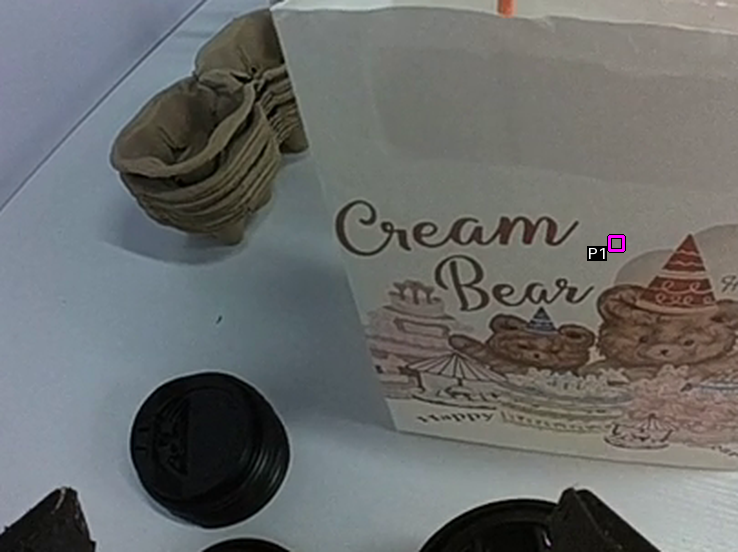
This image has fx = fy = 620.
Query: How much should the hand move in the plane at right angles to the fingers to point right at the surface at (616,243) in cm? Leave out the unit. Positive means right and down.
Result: (8.9, -0.4)
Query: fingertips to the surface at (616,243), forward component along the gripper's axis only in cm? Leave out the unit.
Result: 9.3
